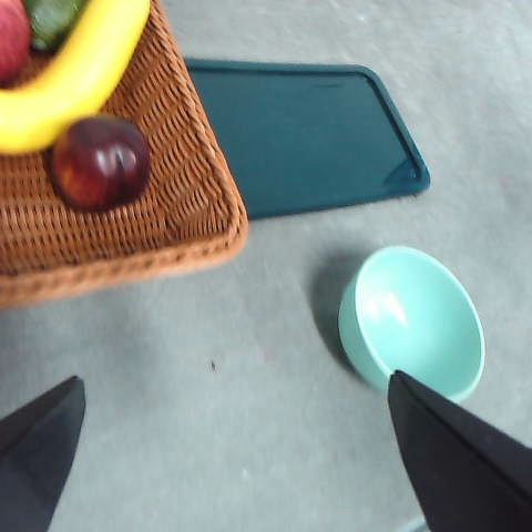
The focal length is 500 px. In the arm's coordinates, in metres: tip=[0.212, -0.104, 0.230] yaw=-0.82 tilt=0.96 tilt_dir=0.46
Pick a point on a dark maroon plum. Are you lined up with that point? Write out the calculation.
Dark maroon plum: at (101, 161)
Spot straight below the gripper: (103, 494)
Error right in the image ≈ -0.037 m
Error up in the image ≈ 0.174 m
Image right, in the arm's axes = (cos(yaw), sin(yaw)) = (cos(-0.82), sin(-0.82)) = (0.682, -0.731)
Image up, in the arm's axes = (-sin(yaw), cos(yaw)) = (0.731, 0.682)
Move = error right × image right + error up × image up = -0.037 × (0.682, -0.731) + 0.174 × (0.731, 0.682) = (0.102, 0.146) m
Goal = tip + move = (0.212, -0.104) + (0.102, 0.146) = (0.314, 0.042) m
Length of the move = √(0.102² + 0.146²) = 0.178 m
Lined up (within 0.02 m)? 0.178 ≥ 0.02, so no
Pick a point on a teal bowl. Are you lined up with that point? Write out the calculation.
Teal bowl: at (411, 320)
Spot straight below the gripper: (103, 494)
Error right in the image ≈ 0.249 m
Error up in the image ≈ 0.151 m
Image right, in the arm's axes = (cos(yaw), sin(yaw)) = (cos(-0.82), sin(-0.82)) = (0.682, -0.731)
Image up, in the arm's axes = (-sin(yaw), cos(yaw)) = (0.731, 0.682)
Move = error right × image right + error up × image up = 0.249 × (0.682, -0.731) + 0.151 × (0.731, 0.682) = (0.280, -0.079) m
Goal = tip + move = (0.212, -0.104) + (0.280, -0.079) = (0.492, -0.183) m
Length of the move = √(0.280² + (-0.079)²) = 0.291 m
Lined up (within 0.02 m)? 0.291 ≥ 0.02, so no
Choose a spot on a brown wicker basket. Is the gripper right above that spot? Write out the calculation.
Brown wicker basket: at (87, 251)
Spot straight below the gripper: (103, 494)
Error right in the image ≈ -0.034 m
Error up in the image ≈ 0.150 m
Image right, in the arm's axes = (cos(yaw), sin(yaw)) = (cos(-0.82), sin(-0.82)) = (0.682, -0.731)
Image up, in the arm's axes = (-sin(yaw), cos(yaw)) = (0.731, 0.682)
Move = error right × image right + error up × image up = -0.034 × (0.682, -0.731) + 0.150 × (0.731, 0.682) = (0.086, 0.127) m
Goal = tip + move = (0.212, -0.104) + (0.086, 0.127) = (0.298, 0.023) m
Length of the move = √(0.086² + 0.127²) = 0.153 m
Lined up (within 0.02 m)? 0.153 ≥ 0.02, so no
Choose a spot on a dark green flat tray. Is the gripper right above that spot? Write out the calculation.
Dark green flat tray: at (303, 133)
Spot straight below the gripper: (103, 494)
Error right in the image ≈ 0.144 m
Error up in the image ≈ 0.325 m
Image right, in the arm's axes = (cos(yaw), sin(yaw)) = (cos(-0.82), sin(-0.82)) = (0.682, -0.731)
Image up, in the arm's axes = (-sin(yaw), cos(yaw)) = (0.731, 0.682)
Move = error right × image right + error up × image up = 0.144 × (0.682, -0.731) + 0.325 × (0.731, 0.682) = (0.336, 0.116) m
Goal = tip + move = (0.212, -0.104) + (0.336, 0.116) = (0.548, 0.012) m
Length of the move = √(0.336² + 0.116²) = 0.355 m
Lined up (within 0.02 m)? 0.355 ≥ 0.02, so no
